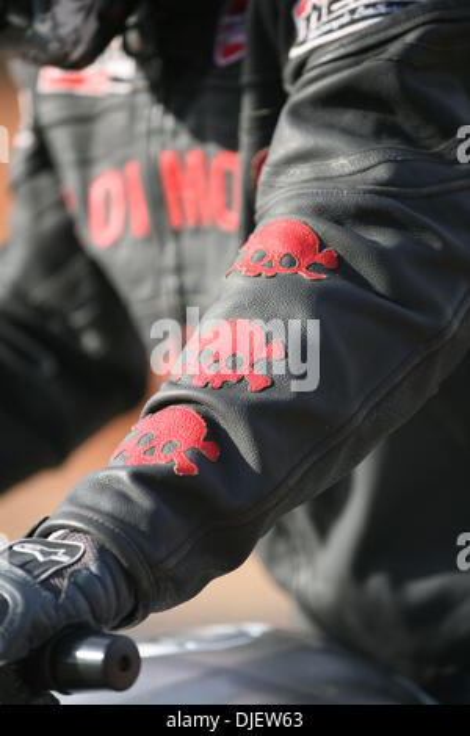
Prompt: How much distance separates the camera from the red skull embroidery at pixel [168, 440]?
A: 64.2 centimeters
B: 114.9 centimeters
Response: B: 114.9 centimeters

